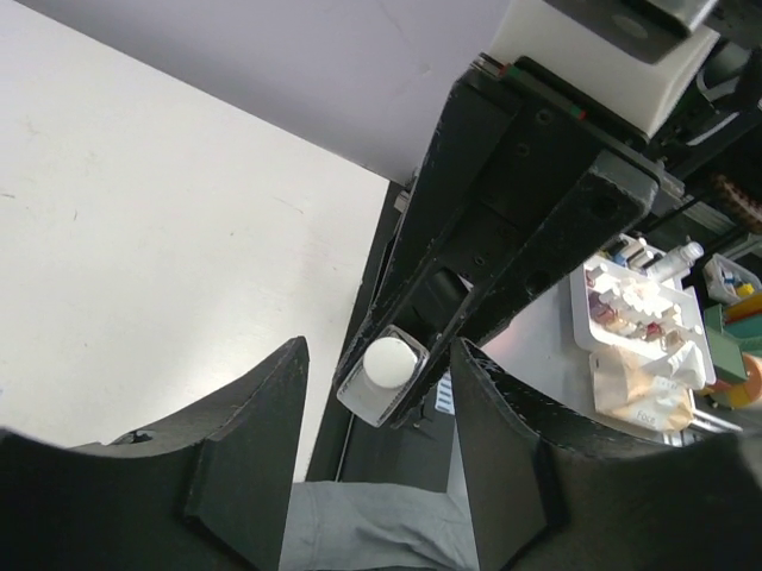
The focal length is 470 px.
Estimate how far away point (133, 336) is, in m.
0.496
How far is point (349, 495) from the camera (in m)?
0.476
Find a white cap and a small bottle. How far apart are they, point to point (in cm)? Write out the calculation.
White cap: at (389, 362), depth ≈ 16.0 cm
Small bottle: at (681, 258), depth ≈ 82.8 cm
Gap in the image plane ≈ 53.8 cm
Depth gap = 82.8 − 16.0 = 66.8 cm
Distance = √(gap in the image plane² + depth gap²) = √(53.8² + 66.8²) = 85.8 cm
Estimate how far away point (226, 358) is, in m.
0.524
